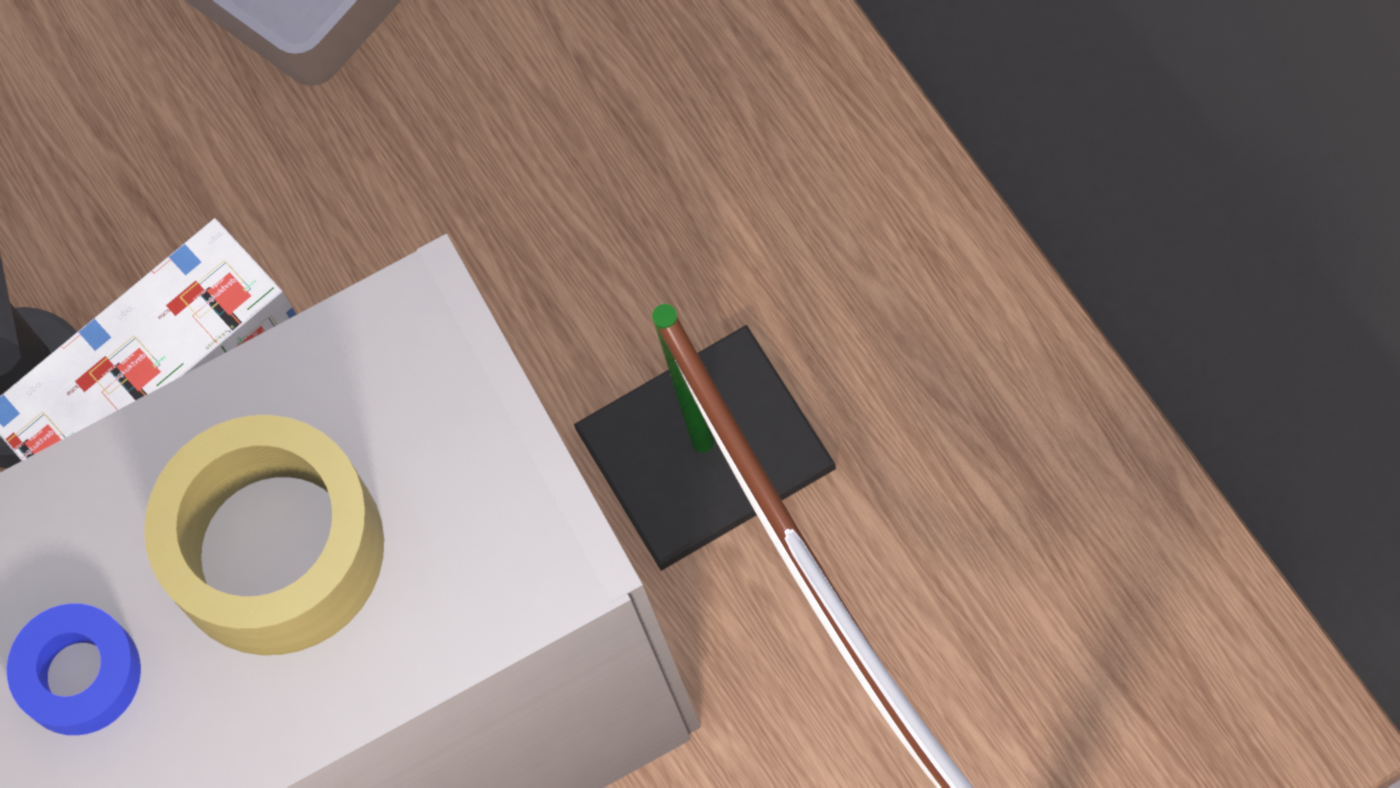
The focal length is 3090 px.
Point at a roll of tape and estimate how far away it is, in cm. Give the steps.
Position in the image: (45, 647)
Edges: (27, 623), (119, 715)
Size in the image = √((119 - 27)² + (715 - 623)²) = 130 px
Actual size ≈ 6.5 cm
Depth = focal length × actual size / size in the image = 3090 × 6.5 / 130 = 154.5 cm
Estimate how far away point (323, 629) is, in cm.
148.9
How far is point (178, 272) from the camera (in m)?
1.659
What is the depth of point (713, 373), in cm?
181.6
